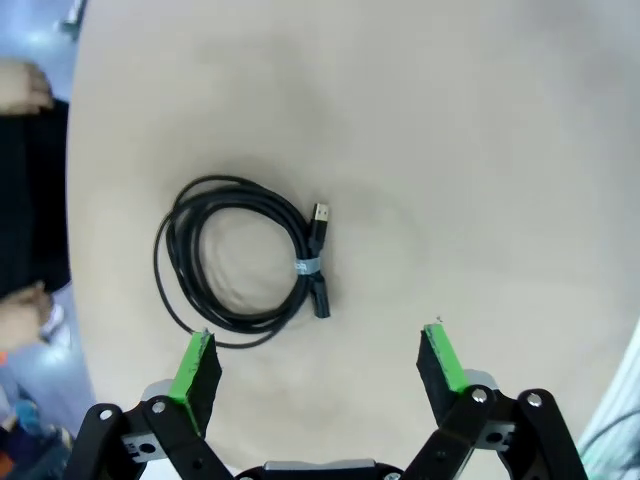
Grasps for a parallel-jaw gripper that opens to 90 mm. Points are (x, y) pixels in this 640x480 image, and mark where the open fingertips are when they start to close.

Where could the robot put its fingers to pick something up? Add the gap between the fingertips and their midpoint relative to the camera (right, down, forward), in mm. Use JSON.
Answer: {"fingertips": [[184, 174], [215, 224]], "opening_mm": 51, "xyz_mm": [-100, -39, 292]}

